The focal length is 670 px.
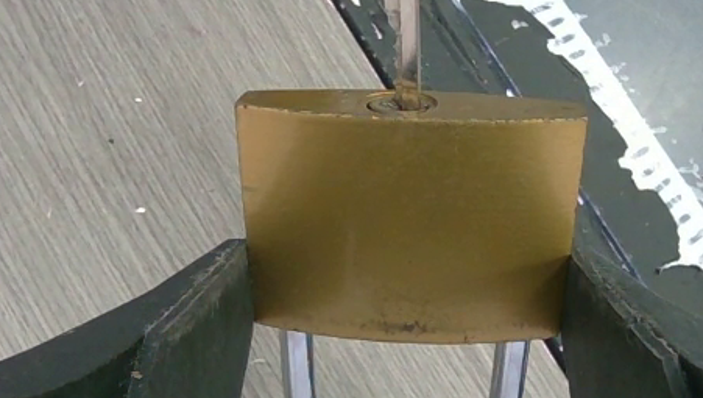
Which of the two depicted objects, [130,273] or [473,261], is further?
[130,273]

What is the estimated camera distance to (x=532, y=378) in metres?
0.306

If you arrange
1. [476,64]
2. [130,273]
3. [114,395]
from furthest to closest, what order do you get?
[476,64] > [130,273] > [114,395]

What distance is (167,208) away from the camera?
287 mm

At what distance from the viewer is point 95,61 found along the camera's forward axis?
11.74 inches

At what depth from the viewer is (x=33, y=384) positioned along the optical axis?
0.077 m

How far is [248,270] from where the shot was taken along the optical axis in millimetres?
141

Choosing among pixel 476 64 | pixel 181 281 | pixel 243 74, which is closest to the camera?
pixel 181 281

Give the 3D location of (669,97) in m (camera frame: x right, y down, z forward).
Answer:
(0.187, -0.060, 0.377)

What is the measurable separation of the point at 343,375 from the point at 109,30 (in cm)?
18.1

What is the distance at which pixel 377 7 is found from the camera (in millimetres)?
346

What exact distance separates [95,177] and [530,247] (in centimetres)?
20.8

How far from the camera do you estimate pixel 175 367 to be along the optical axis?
0.329 ft

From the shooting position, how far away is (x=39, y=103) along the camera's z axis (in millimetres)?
287

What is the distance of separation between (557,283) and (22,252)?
214 mm

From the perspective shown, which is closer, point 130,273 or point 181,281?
point 181,281

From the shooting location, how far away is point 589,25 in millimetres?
378

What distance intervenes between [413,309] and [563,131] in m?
0.046

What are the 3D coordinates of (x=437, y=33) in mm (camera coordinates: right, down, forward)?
(46, -87, 351)

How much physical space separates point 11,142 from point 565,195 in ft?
0.768

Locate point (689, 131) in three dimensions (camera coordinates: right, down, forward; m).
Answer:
(0.197, -0.039, 0.373)

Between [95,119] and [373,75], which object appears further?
[373,75]

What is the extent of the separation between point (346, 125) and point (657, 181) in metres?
0.289
